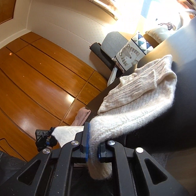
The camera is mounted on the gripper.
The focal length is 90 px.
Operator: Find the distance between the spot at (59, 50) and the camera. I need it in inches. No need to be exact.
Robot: 59 inches
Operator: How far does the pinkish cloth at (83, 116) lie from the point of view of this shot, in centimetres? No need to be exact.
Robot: 83 centimetres
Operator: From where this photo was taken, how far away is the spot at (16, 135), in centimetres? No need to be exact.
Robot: 67 centimetres
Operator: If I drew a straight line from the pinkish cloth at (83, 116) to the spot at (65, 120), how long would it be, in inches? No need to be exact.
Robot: 15 inches
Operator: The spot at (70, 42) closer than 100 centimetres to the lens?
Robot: no
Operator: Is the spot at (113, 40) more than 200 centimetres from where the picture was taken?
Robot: no
